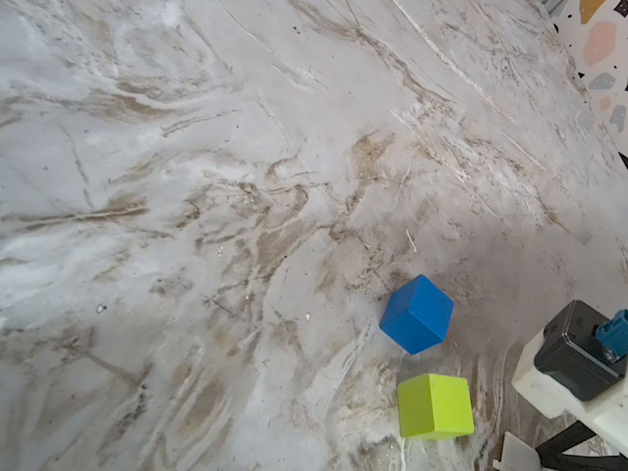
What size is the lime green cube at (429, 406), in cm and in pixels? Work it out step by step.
Real size: about 4.0 cm
Opposite edges: (399, 409), (470, 404)
Size in pixels = sqrt((470 - 399)^2 + (409 - 404)^2) = 71 px
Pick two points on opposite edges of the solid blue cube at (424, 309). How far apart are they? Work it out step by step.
Real size: about 4.0 cm
Opposite edges: (396, 341), (441, 290)
Size in pixels = sqrt((441 - 396)^2 + (341 - 290)^2) = 68 px
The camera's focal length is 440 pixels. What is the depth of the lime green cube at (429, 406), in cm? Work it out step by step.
Distance = focal length * real size / size in pixels = 440 * 4.0 / 71 = 24.8 cm
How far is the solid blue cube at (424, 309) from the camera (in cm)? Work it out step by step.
Distance = focal length * real size / size in pixels = 440 * 4.0 / 68 = 25.9 cm
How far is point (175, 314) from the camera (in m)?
0.214
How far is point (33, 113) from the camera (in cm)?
21.4
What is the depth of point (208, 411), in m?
0.206
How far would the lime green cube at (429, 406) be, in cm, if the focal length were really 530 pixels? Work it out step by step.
Distance = focal length * real size / size in pixels = 530 * 4.0 / 71 = 29.9 cm
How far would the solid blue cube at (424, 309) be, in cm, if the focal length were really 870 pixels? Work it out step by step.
Distance = focal length * real size / size in pixels = 870 * 4.0 / 68 = 51.2 cm
